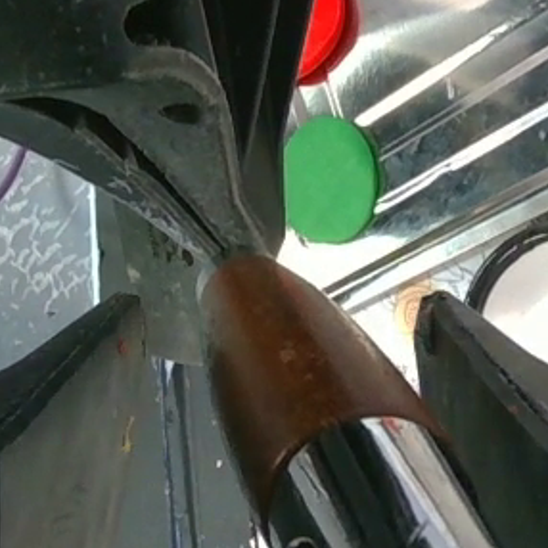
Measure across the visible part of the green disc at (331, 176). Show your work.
Actual span ~ 6.3 cm
Edge pixels: (331, 117), (331, 242)
Span in pixels = 242 - 117 = 125 px
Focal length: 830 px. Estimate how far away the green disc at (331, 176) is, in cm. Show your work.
Distance from the camera = focal length * actual span / span in pixels = 830 * 6.3 / 125 = 41.8 cm
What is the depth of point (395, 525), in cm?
7.8
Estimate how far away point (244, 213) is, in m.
0.16
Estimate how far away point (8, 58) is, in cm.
8.5
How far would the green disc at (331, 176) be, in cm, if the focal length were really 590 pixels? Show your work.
Distance from the camera = focal length * actual span / span in pixels = 590 * 6.3 / 125 = 29.7 cm
